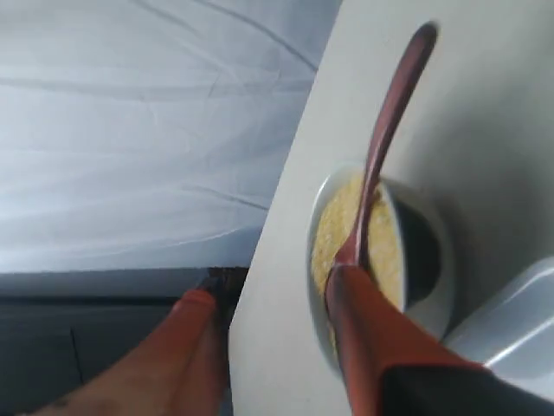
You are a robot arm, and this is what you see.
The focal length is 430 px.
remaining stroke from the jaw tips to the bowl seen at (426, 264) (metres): 0.079
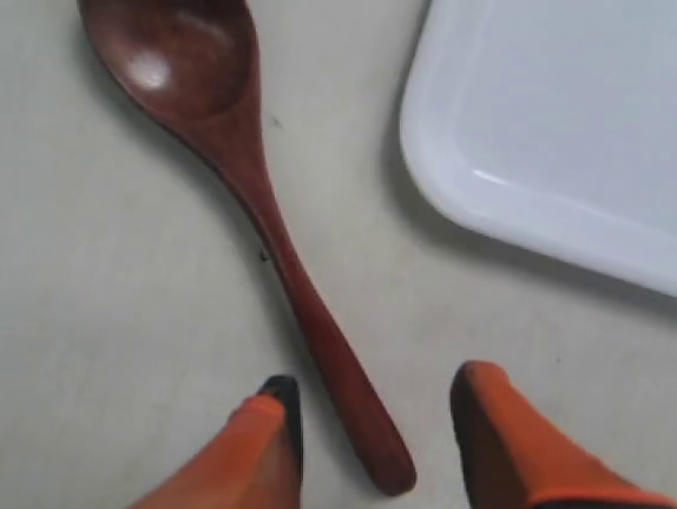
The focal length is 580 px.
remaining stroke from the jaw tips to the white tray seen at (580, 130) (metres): 0.086
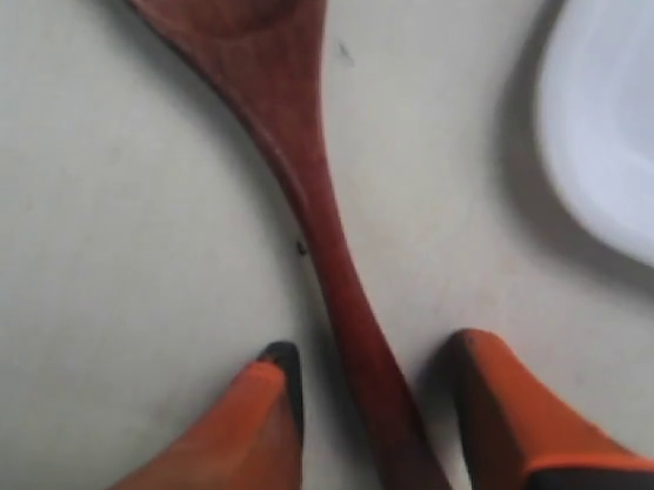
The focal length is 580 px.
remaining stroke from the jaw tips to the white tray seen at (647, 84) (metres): 0.016
